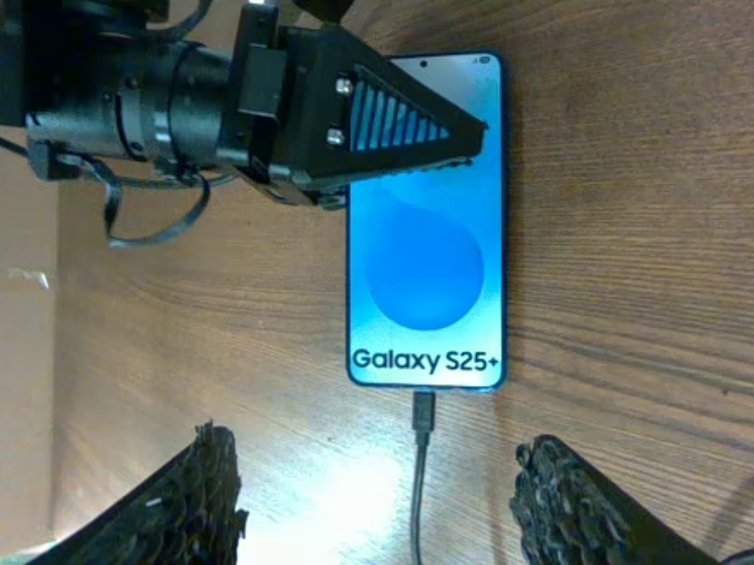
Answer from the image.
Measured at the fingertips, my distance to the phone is eighteen centimetres.
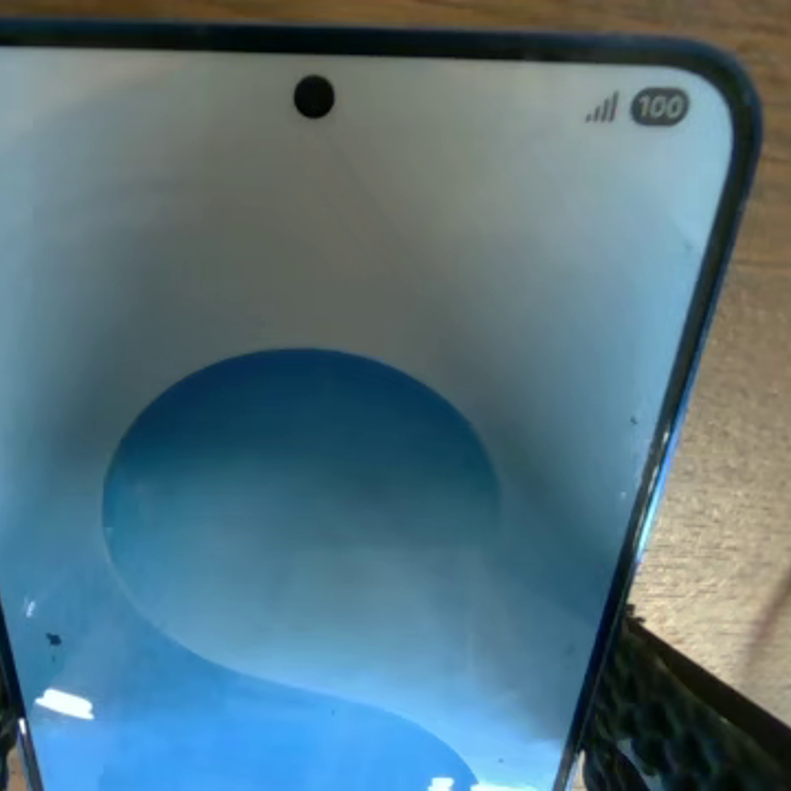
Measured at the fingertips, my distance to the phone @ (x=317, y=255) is six centimetres.
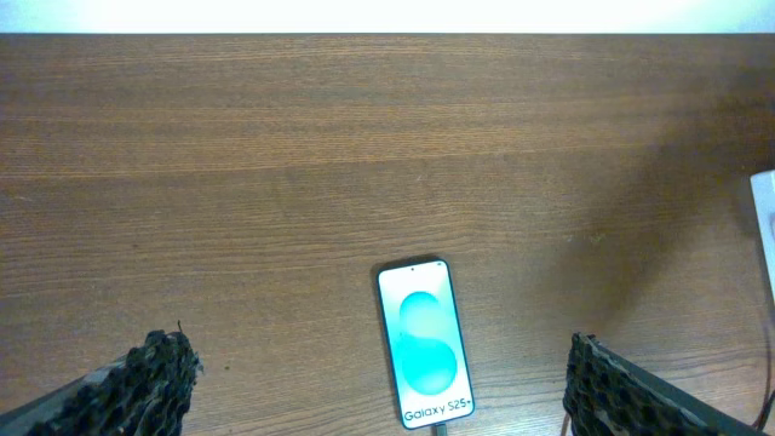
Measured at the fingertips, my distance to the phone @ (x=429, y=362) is thirty-two centimetres.
